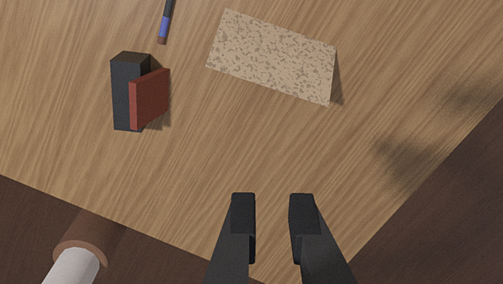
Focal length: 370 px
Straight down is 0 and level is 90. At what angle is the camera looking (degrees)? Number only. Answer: 27
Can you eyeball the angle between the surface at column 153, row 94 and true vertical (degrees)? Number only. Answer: 18
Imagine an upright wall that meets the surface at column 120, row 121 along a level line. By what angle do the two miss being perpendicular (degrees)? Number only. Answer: 0
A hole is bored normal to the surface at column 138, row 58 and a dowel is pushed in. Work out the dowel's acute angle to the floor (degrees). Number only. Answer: 0
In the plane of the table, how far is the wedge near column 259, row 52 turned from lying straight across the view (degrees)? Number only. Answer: 19
